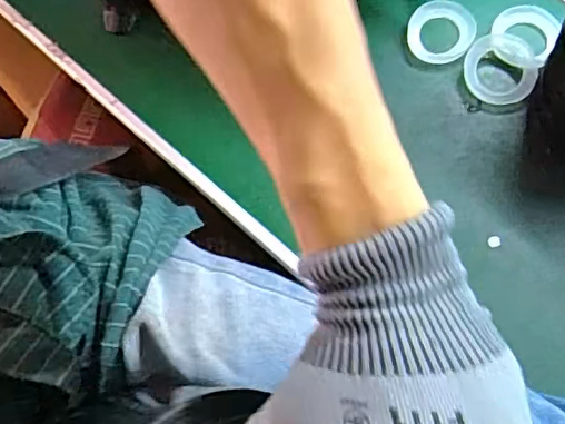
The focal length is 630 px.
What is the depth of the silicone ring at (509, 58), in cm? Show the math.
Endpoints: (462, 71), (538, 71)
Actual size ≈ 6.3 cm
Size in the image = 538 − 462 = 76 px
Distance = focal length × actual size / size in the image = 630 × 6.3 / 76 = 52.2 cm
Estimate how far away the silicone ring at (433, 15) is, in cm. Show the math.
Endpoints: (405, 32), (476, 32)
Actual size ≈ 6.1 cm
Size in the image = 476 − 405 = 71 px
Distance = focal length × actual size / size in the image = 630 × 6.1 / 71 = 54.1 cm
